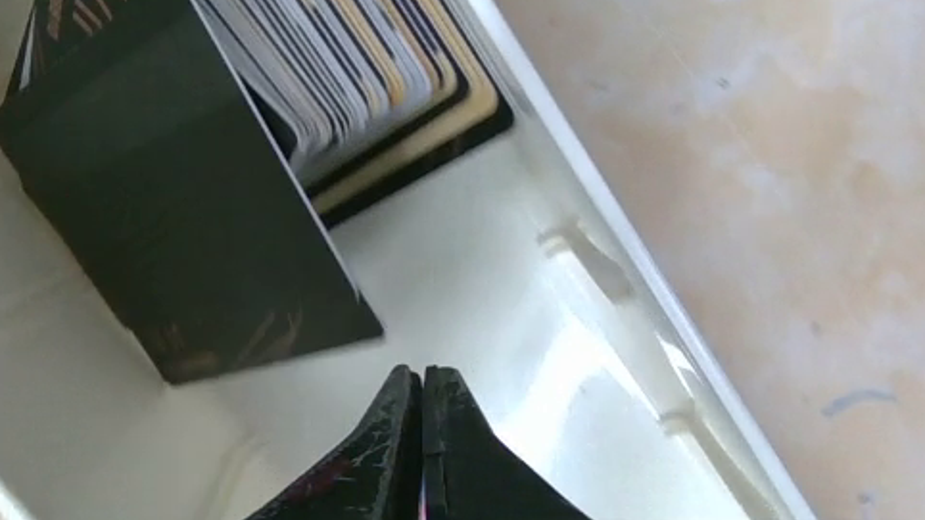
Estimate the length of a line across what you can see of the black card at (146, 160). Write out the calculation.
Actual span ≈ 6.1 cm
Edge pixels: (80, 50), (268, 362)
Apparent span = √((268 − 80)² + (362 − 50)²) = 364 px
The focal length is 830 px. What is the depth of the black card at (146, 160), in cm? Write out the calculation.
Distance = focal length × actual span / apparent span = 830 × 6.1 / 364 = 13.9 cm
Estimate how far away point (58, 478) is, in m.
0.134
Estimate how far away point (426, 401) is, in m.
0.123
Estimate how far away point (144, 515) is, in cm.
15.1
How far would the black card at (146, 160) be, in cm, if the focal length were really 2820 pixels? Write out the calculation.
Distance = focal length × actual span / apparent span = 2820 × 6.1 / 364 = 47.3 cm
